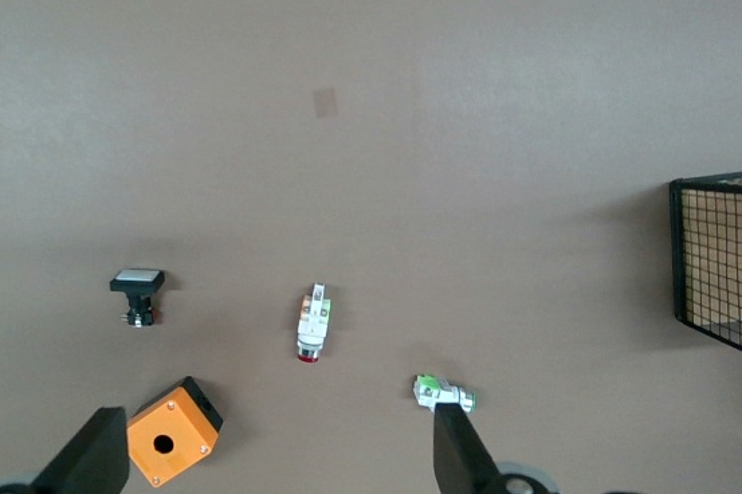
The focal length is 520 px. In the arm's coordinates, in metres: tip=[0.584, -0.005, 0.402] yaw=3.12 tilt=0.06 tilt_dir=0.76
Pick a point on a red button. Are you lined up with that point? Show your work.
Red button: pixel (313, 326)
Where the gripper would land: (324, 227)
Error right in the picture ≈ -0.013 m
Error up in the picture ≈ -0.100 m
Picture right, in the arm's axes = (cos(yaw), sin(yaw)) = (cos(3.12), sin(3.12)) = (-1.000, 0.022)
Picture up, in the arm's axes = (-sin(yaw), cos(yaw)) = (-0.022, -1.000)
Move = error right × picture right + error up × picture up = -0.013 × (-1.000, 0.022) + (-0.100) × (-0.022, -1.000) = (0.015, 0.100) m
New position = tip + move = (0.584, -0.005) + (0.015, 0.100) = (0.599, 0.095) m
Distance to move = √(0.015² + 0.100²) = 0.101 m
Lined up (within 0.02 m)? 0.101 ≥ 0.02, so no
